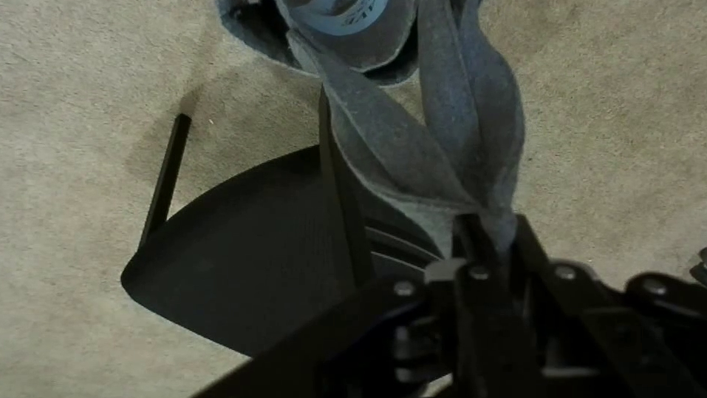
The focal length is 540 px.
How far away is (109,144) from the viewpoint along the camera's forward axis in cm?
122.6

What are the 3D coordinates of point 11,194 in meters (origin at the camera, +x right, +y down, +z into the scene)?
(-0.782, -0.009, 1.315)

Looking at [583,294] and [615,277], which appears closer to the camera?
[583,294]

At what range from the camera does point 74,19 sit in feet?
3.382

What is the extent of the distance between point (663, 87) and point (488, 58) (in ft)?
3.949

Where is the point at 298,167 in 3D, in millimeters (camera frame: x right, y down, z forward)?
(-71, -41, 725)

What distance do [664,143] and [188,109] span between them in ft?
3.664

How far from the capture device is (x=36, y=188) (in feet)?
4.279

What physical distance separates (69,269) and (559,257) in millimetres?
1361

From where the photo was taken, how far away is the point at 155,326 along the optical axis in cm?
169.3

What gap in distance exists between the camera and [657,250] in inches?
61.25

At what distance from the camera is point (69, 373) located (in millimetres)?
1849

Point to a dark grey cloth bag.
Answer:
(394, 10)

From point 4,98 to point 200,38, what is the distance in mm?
421

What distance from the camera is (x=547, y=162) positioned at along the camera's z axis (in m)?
1.309

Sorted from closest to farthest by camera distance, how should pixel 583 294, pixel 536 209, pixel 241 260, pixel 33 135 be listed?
pixel 583 294, pixel 241 260, pixel 33 135, pixel 536 209

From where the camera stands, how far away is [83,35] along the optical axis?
1.051 meters

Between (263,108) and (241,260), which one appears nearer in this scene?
(241,260)
